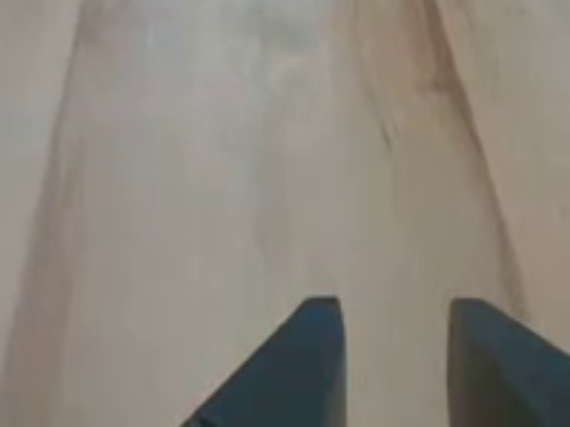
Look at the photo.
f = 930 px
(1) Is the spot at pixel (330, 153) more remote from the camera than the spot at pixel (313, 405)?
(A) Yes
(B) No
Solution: A
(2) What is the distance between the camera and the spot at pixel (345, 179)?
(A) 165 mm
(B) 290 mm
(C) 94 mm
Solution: B
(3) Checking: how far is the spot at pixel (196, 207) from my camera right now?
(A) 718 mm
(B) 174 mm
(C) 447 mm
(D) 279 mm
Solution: D
